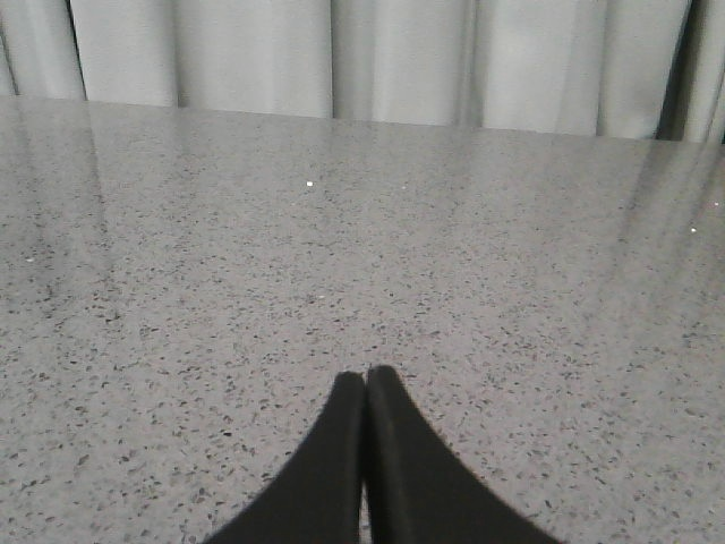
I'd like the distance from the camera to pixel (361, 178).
443mm
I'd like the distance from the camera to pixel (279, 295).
283mm
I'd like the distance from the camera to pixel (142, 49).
570mm
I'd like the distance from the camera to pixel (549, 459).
198mm
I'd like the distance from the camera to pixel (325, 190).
413mm
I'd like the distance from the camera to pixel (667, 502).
185mm
